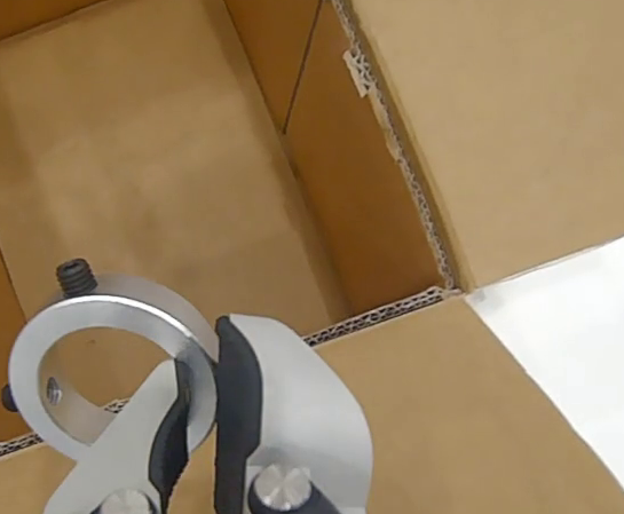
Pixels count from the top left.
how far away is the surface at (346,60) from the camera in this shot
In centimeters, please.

approx. 27 cm

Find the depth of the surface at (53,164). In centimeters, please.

approx. 39 cm

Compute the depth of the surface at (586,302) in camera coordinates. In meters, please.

approx. 0.44 m

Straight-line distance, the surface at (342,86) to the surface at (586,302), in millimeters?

approx. 264 mm

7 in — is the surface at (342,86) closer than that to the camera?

no

